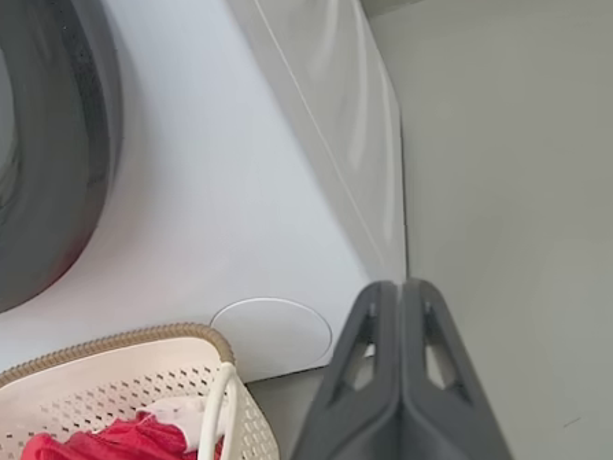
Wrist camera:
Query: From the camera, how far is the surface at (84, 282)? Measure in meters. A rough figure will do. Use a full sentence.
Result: Looking through the camera, the surface at (84, 282) is about 0.59 meters away.
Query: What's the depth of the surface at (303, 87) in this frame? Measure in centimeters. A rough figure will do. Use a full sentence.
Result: In this image, the depth of the surface at (303, 87) is roughly 53 centimeters.
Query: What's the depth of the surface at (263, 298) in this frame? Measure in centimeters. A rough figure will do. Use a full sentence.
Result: The range from the camera to the surface at (263, 298) is 59 centimeters.
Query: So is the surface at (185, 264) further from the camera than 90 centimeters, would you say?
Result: no
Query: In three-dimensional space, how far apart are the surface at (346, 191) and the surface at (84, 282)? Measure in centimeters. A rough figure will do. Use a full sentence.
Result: The distance of the surface at (346, 191) from the surface at (84, 282) is about 23 centimeters.
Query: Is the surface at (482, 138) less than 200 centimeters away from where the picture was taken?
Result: yes
